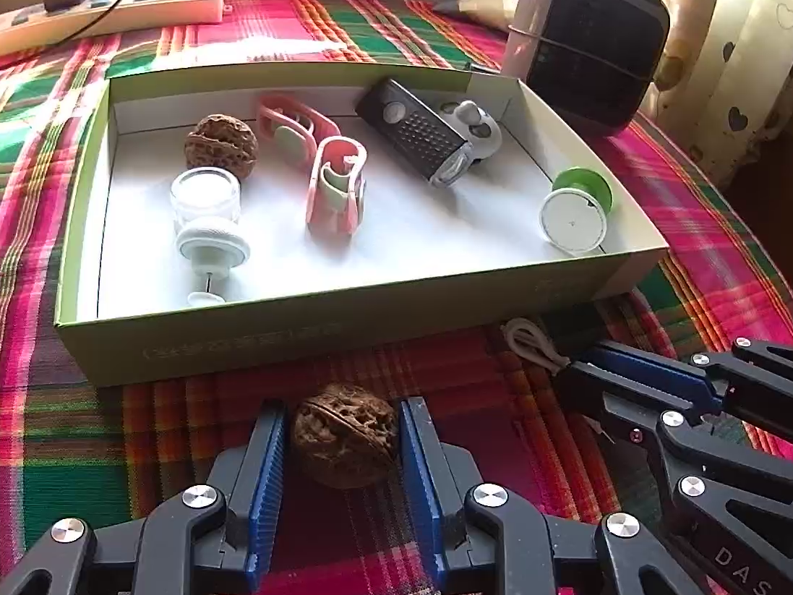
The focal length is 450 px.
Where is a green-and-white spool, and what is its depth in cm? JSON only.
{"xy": [580, 199], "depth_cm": 17.7}
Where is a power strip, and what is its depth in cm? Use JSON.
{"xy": [182, 3], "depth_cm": 29.8}
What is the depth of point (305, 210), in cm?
18.5
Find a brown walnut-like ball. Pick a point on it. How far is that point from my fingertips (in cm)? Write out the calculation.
Where the fingertips would meet: pixel (340, 413), depth ≈ 13.1 cm
Brown walnut-like ball: pixel (343, 431), depth ≈ 10.6 cm
Ahead = object depth − fingertip depth = 10.6 − 13.1 = -2.5 cm
Right of the fingertips ≈ 0.1 cm
Down from the fingertips ≈ -0.2 cm
Distance = √(ahead² + right² + down²) = √((-2.5)² + 0.1² + (-0.2)²) = 2.5 cm
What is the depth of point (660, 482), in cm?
9.4
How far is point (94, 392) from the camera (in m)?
0.12
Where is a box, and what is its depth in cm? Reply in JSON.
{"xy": [431, 261], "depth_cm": 18.0}
